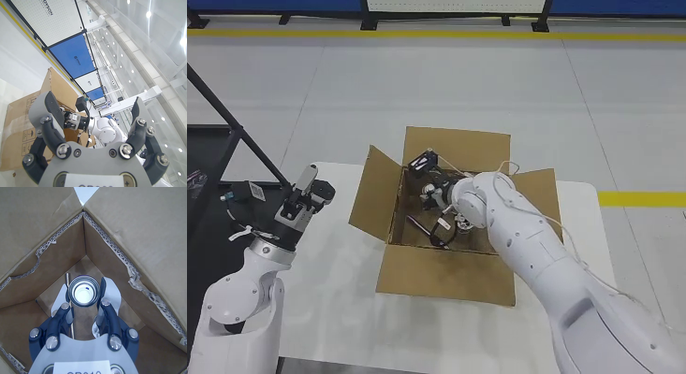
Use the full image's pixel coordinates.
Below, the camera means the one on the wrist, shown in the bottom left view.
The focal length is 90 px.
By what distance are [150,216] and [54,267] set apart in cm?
18.2

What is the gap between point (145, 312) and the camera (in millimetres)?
192

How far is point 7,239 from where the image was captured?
85 mm

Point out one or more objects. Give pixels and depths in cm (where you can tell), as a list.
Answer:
- thin metal rod (68, 280)
- spray can (83, 295): 10.8 cm

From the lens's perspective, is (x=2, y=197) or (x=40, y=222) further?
(x=40, y=222)

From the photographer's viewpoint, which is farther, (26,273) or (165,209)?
(26,273)

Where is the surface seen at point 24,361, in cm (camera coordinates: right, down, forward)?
(-11.6, 13.7, 12.7)

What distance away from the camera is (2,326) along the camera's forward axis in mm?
136

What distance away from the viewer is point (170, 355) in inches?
6.35

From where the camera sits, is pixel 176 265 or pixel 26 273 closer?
pixel 176 265

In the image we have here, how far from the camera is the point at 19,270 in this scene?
118 millimetres

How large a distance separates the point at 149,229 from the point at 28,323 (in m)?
0.286

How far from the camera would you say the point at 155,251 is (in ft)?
0.348

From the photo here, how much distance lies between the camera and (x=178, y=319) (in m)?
0.116

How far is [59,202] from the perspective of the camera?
94mm

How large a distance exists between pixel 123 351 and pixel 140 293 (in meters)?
0.100

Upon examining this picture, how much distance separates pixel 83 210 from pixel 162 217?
100 mm
